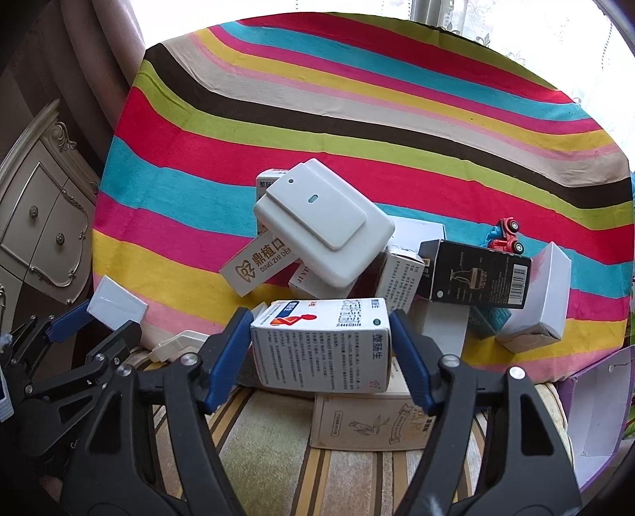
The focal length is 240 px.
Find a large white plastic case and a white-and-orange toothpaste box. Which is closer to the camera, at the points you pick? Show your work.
Large white plastic case: at (324, 230), depth ≈ 15.0 cm
White-and-orange toothpaste box: at (258, 263), depth ≈ 17.6 cm
Compare the depths: 15.0 < 17.6
Closer to the camera: large white plastic case
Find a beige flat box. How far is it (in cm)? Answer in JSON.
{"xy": [368, 420], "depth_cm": 11.0}
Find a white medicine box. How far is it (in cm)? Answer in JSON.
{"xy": [321, 341], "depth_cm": 10.3}
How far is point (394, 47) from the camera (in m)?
0.368
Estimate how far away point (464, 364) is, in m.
0.067
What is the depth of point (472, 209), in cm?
24.3
